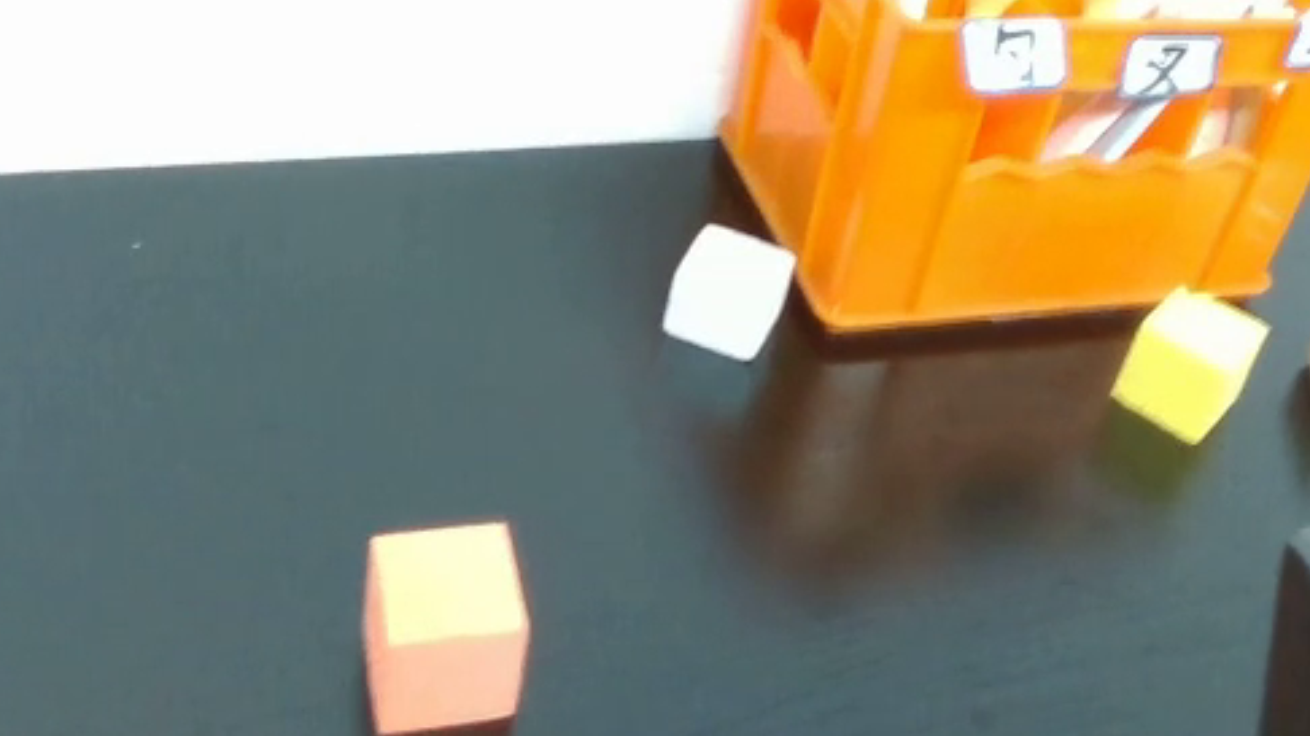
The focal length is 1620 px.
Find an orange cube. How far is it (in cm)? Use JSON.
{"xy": [443, 602], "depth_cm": 42.7}
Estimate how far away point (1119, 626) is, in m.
0.520
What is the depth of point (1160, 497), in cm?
57.4
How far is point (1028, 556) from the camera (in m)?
0.538
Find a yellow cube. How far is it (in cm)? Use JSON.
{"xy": [1192, 354], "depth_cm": 58.5}
